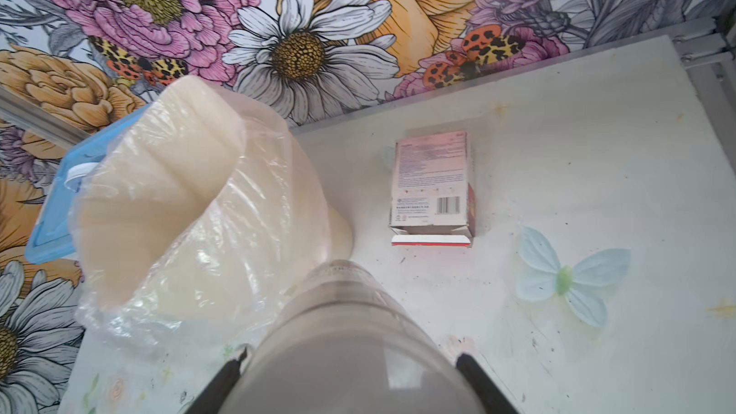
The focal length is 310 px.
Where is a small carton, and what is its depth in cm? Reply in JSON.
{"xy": [434, 197], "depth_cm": 40.6}
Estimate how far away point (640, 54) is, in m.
0.40
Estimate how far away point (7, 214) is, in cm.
62.5
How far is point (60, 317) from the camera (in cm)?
66.8
